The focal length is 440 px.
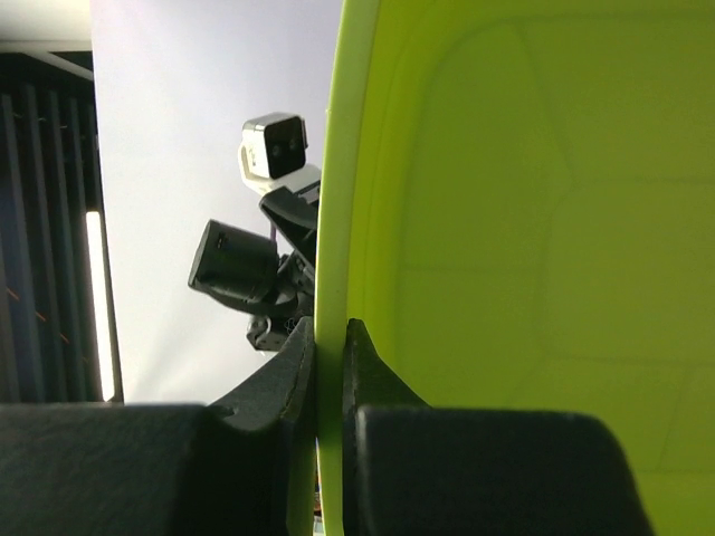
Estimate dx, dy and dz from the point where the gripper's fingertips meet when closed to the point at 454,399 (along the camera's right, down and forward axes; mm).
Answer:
(47, 35, 27)

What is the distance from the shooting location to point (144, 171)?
92.7cm

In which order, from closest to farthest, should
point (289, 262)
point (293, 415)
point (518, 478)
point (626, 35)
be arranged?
point (518, 478), point (293, 415), point (626, 35), point (289, 262)

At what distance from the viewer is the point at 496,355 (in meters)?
0.174

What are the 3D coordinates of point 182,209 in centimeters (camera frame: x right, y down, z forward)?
(-37.1, -12.1, 93.7)

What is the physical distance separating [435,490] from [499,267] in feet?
0.492

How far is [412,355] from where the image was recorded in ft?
0.571

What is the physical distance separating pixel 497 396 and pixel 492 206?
0.077 m

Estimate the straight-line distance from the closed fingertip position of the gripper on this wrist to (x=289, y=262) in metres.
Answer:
0.226

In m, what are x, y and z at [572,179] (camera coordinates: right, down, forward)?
(0.084, -0.033, 0.166)

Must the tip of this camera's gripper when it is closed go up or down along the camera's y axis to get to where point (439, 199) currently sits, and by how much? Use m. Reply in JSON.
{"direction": "up", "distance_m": 0.045}

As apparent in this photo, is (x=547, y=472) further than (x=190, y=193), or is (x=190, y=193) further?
(x=190, y=193)

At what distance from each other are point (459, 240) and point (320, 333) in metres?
0.078

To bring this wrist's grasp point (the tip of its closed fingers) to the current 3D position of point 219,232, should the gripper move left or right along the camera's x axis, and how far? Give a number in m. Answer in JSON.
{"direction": "left", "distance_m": 0.103}

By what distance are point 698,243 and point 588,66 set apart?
0.082 m

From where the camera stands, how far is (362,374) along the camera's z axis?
9.0cm

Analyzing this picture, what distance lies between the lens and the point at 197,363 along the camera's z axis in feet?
3.274

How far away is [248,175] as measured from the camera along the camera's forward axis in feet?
1.115

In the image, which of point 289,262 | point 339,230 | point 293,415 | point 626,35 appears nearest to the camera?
point 293,415

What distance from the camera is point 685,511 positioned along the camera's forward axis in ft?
0.594

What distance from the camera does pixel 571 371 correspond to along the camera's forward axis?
0.573ft

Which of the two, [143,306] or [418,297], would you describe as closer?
[418,297]

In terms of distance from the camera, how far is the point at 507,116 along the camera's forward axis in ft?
0.535

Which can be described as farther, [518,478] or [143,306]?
[143,306]

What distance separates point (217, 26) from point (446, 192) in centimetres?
88.7

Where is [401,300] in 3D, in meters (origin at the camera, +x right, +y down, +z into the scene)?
(0.019, 0.014, 0.171)

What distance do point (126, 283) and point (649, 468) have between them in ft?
3.342
